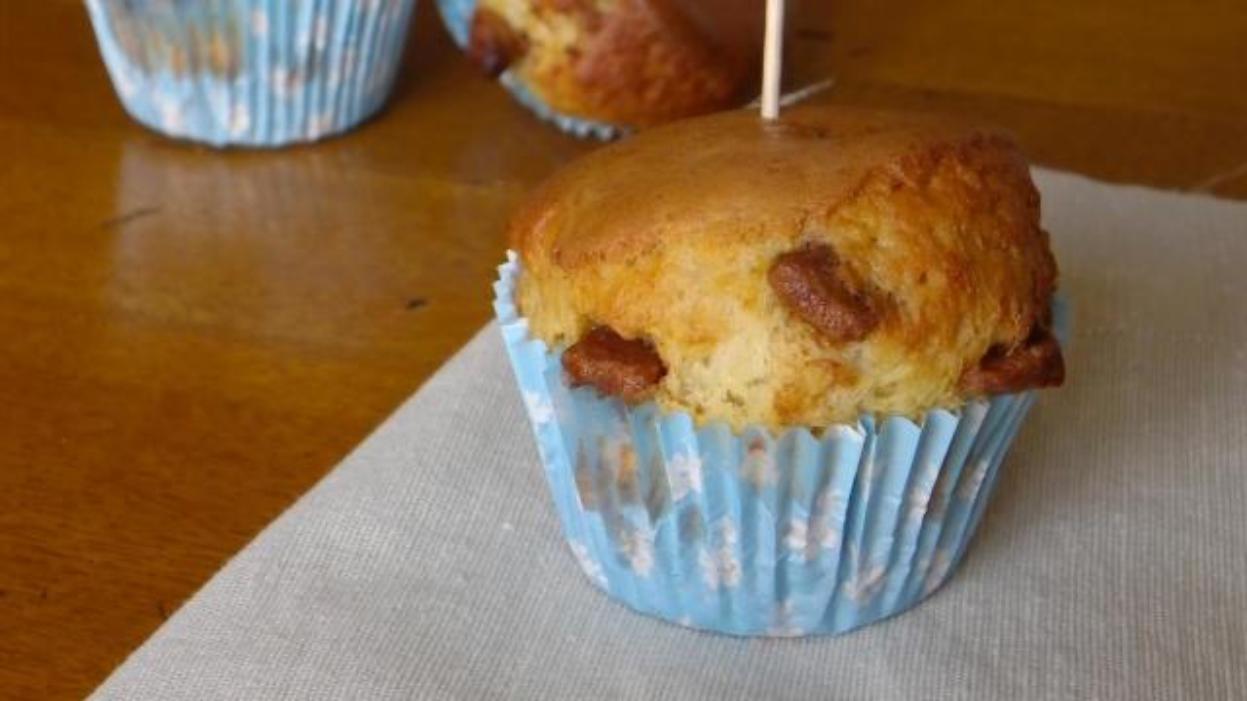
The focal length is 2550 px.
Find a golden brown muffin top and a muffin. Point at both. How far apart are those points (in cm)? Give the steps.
Golden brown muffin top: pixel (799, 263), depth ~ 31.1 cm
Muffin: pixel (780, 357), depth ~ 31.3 cm
Difference in the image plane ~ 1.2 cm
Depth difference = 31.3 - 31.1 = 0.2 cm
Distance = sqrt(difference in the image plane**2 + depth difference**2) = sqrt(1.2**2 + 0.2**2) = 1.2 cm
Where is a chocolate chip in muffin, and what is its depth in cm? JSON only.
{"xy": [823, 293], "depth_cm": 31.0}
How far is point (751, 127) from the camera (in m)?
0.336
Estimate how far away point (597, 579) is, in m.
0.347
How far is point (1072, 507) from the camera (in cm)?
36.0
